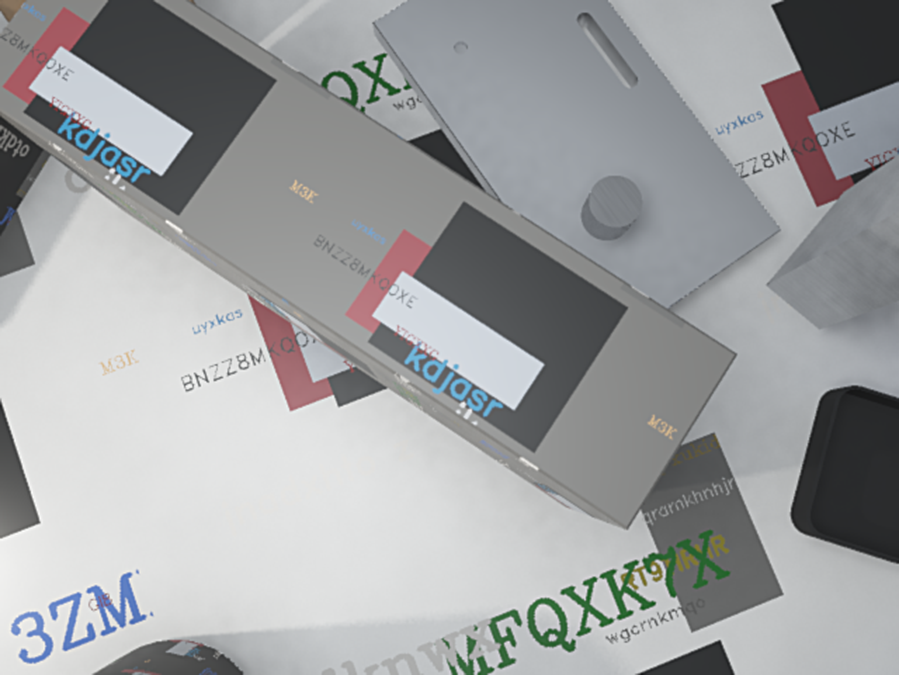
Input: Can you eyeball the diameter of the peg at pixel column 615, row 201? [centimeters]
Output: 2.2
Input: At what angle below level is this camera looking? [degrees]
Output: 82
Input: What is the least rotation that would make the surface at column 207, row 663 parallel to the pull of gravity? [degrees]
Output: 0
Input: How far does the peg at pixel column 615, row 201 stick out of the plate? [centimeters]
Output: 2.2
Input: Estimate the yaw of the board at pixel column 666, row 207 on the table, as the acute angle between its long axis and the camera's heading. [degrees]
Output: 35
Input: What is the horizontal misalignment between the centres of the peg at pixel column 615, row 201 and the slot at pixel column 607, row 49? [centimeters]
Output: 7.5
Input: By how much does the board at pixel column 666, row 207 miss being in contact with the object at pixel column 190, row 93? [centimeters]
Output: 0.5
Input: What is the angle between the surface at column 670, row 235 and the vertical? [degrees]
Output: 90
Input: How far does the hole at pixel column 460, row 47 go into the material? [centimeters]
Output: 0.3
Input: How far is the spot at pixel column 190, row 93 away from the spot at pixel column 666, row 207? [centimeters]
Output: 21.0
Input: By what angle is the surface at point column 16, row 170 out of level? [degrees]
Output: 90
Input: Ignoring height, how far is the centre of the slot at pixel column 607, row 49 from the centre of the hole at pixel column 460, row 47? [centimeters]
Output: 6.4
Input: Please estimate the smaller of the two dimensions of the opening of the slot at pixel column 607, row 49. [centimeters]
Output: 0.7
